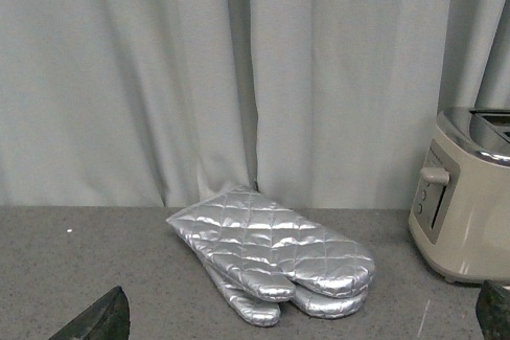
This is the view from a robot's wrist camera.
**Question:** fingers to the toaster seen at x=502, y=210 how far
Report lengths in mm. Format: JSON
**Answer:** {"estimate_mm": 442}

